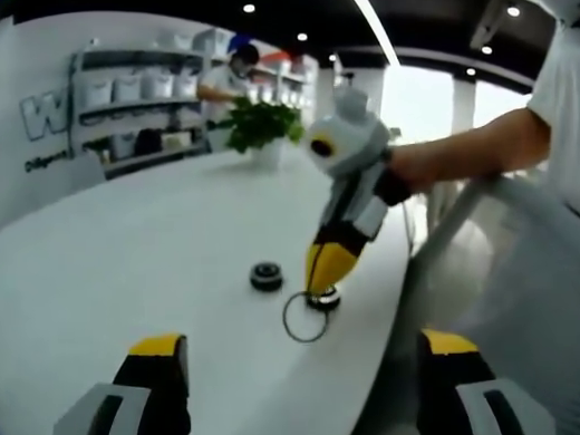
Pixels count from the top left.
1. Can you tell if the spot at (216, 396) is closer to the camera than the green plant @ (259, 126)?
Yep.
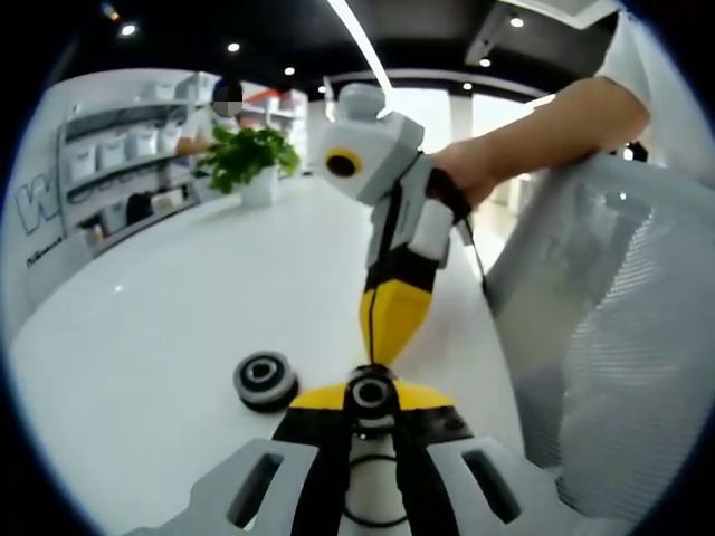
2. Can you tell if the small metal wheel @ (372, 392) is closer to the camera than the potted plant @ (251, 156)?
Yep.
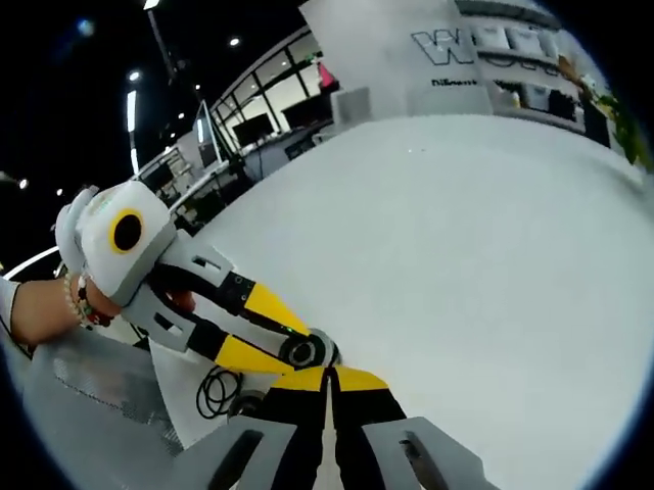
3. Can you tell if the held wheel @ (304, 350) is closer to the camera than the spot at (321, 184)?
Yep.
